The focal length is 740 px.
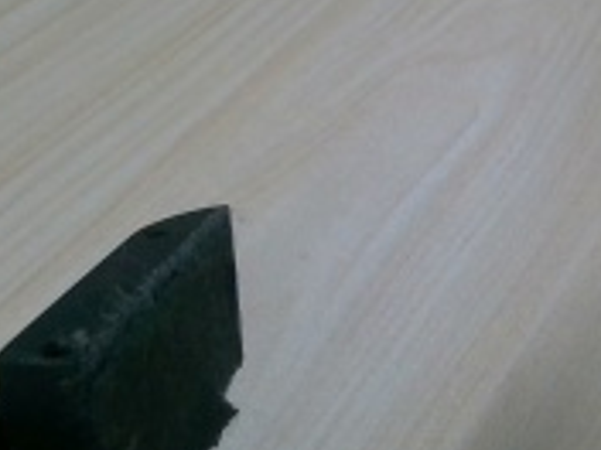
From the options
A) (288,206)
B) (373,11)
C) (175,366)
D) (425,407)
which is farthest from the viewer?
(373,11)

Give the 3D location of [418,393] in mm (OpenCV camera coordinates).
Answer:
(26, 37, 162)

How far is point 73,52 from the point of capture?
9.07 inches

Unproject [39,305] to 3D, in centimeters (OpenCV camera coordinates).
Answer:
(-5.9, 1.8, 18.9)

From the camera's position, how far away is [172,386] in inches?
3.29

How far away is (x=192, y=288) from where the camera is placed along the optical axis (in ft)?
0.29

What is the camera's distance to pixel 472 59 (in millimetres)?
207

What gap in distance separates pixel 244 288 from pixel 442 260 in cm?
4.7

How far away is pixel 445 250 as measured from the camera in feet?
0.58

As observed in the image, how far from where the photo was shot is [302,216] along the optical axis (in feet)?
0.62

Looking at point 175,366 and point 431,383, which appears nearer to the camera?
point 175,366

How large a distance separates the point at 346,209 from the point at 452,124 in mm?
38

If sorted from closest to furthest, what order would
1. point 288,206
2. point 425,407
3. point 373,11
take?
point 425,407 < point 288,206 < point 373,11

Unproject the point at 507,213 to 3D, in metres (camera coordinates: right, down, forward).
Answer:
(0.052, -0.003, 0.180)

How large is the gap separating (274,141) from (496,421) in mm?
93

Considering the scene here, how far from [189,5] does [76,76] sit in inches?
1.54

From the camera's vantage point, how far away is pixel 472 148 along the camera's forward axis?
0.19m

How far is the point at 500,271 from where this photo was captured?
0.566 ft

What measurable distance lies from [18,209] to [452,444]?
12.3 centimetres

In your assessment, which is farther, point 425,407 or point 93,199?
point 93,199

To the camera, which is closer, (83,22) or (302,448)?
(302,448)

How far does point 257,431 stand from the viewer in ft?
0.54
